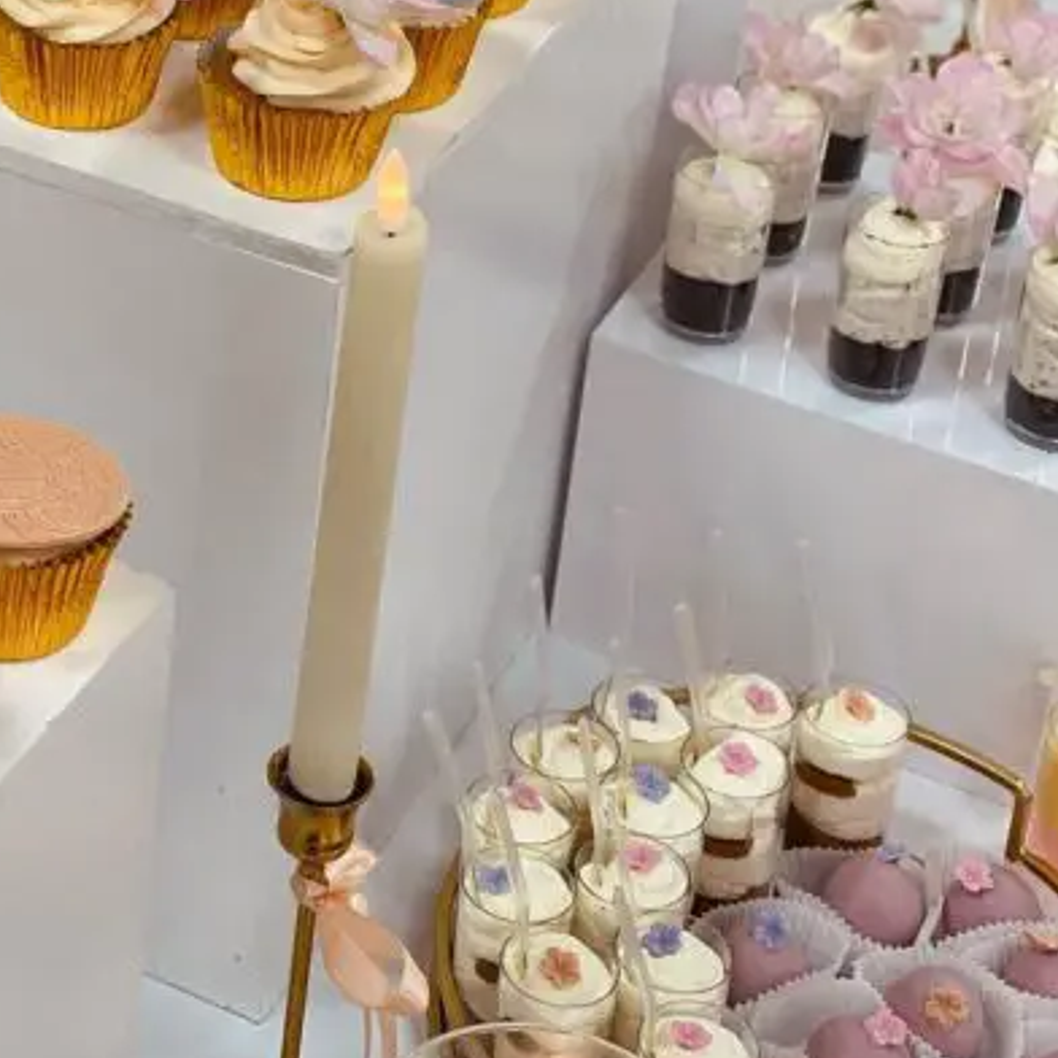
[request] how long the mini dessert jar at column 886, row 300 is?
[reply] Approximately 0.07 m.
[request] Quick one: depth of the mini dessert jar at column 886, row 300?
[reply] Approximately 1.48 m.
[request] I'd like to know the width of the mini dessert jar at column 886, row 300.
[reply] Approximately 0.03 m.
